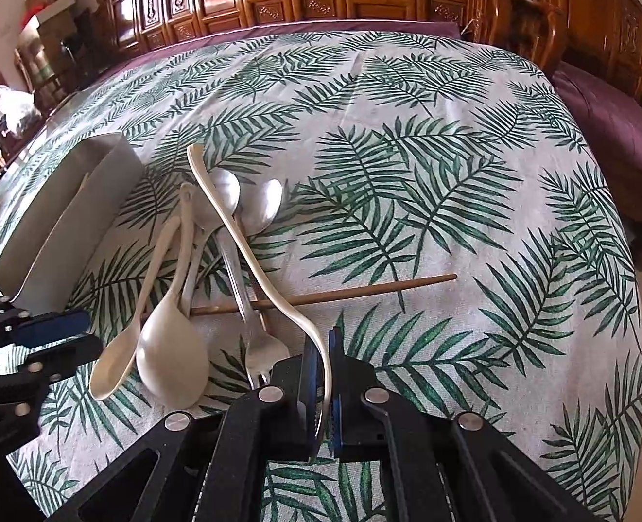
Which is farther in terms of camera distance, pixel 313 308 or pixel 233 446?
pixel 313 308

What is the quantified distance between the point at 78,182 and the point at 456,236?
0.426 meters

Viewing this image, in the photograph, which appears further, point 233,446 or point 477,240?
point 477,240

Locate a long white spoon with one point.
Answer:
(244, 248)

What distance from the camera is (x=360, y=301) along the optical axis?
7.02 inches

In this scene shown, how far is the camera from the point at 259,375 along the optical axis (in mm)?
158

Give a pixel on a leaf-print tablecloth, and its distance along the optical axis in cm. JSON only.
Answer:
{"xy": [471, 202], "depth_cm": 20.7}

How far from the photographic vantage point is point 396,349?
16.0 centimetres

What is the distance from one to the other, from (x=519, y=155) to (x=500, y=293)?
0.158 metres

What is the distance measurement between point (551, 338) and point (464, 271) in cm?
7.6

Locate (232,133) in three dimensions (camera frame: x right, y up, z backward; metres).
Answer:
(-0.094, 0.136, -0.290)

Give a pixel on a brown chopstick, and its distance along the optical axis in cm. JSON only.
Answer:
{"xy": [325, 297], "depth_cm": 18.2}

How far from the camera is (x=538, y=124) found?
0.843ft

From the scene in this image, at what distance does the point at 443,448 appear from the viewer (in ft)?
0.208

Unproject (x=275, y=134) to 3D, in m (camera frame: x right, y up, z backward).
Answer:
(-0.045, 0.125, -0.276)

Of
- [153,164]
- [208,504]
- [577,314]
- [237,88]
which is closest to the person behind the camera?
[208,504]

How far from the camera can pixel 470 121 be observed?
0.856ft

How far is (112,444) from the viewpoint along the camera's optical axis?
0.460 feet

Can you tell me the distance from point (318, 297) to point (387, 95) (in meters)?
0.251

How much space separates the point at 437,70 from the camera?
0.330 metres
